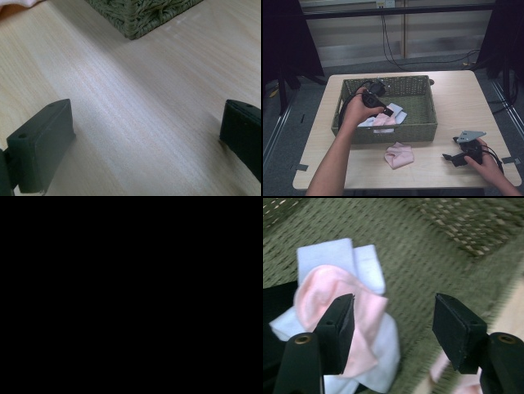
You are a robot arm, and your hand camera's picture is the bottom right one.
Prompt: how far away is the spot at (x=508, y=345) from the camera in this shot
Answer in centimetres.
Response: Looks like 6.8 cm.

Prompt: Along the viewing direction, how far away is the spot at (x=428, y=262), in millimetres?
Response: Roughly 258 mm.

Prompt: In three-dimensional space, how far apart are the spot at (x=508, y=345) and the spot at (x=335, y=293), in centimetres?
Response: I get 14.7 cm.

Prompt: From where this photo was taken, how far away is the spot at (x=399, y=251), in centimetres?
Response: It's about 25.2 cm away.

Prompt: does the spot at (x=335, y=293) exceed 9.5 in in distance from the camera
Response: No.

